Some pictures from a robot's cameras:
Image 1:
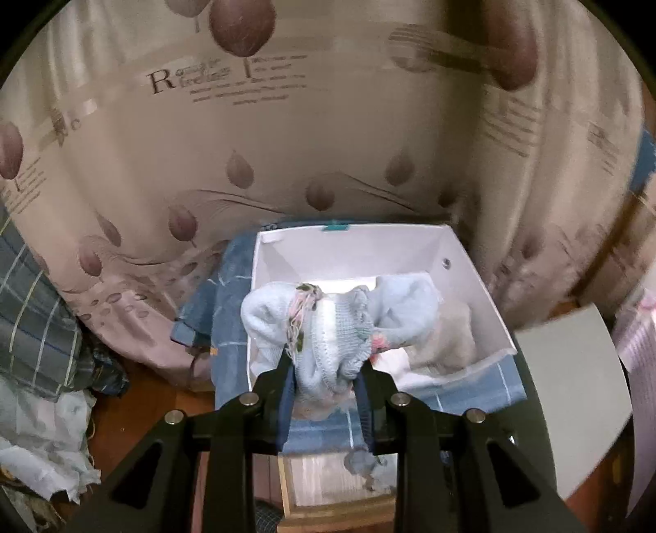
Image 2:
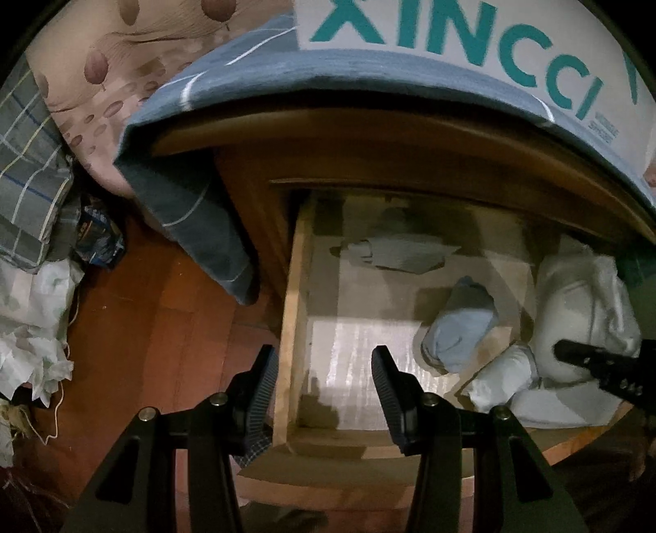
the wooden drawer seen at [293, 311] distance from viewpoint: 194 mm
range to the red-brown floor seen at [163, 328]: 530 mm
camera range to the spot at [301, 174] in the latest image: 148 mm
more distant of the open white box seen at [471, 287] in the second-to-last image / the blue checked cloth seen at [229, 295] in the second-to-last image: the blue checked cloth
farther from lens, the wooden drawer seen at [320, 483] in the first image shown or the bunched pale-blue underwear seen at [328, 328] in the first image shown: the wooden drawer
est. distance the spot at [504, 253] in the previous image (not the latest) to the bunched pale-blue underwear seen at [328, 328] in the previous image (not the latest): 403 mm
